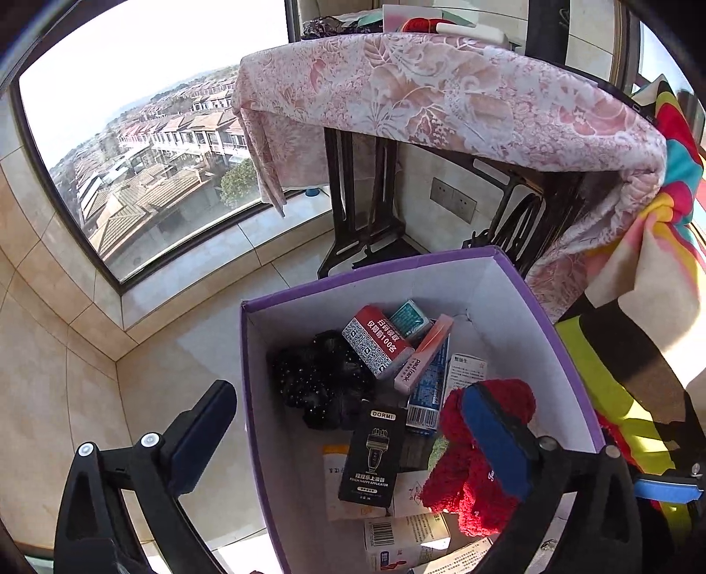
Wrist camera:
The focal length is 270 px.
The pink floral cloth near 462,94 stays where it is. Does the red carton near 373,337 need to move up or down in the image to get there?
up

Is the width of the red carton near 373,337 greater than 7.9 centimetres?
no

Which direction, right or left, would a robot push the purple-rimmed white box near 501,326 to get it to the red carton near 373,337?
left

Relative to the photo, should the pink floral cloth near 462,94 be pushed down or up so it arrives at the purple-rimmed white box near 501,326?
down

